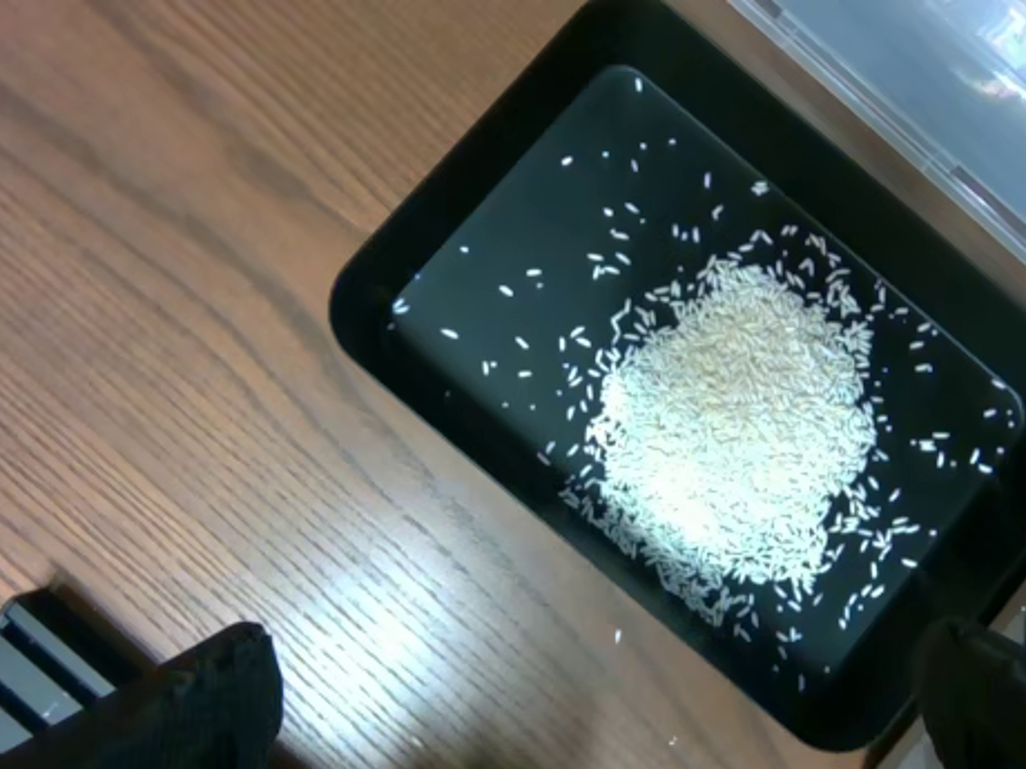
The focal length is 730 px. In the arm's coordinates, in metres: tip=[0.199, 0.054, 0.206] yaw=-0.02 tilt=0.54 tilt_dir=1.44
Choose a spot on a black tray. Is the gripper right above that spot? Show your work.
Black tray: at (625, 79)
Where the gripper would land: (558, 522)
Offset right in the image ≈ 0.027 m
Offset up in the image ≈ 0.196 m
Image right, in the arm's axes = (cos(yaw), sin(yaw)) = (cos(-0.02), sin(-0.02)) = (1.000, -0.020)
Image up, in the arm's axes = (-sin(yaw), cos(yaw)) = (0.020, 1.000)
Move = offset right × image right + offset up × image up = 0.027 × (1.000, -0.020) + 0.196 × (0.020, 1.000) = (0.031, 0.195) m
Goal = tip + move = (0.199, 0.054) + (0.031, 0.195) = (0.230, 0.249) m
Length of the move = √(0.031² + 0.195²) = 0.197 m
Lined up (within 0.02 m)? 0.197 ≥ 0.02, so no
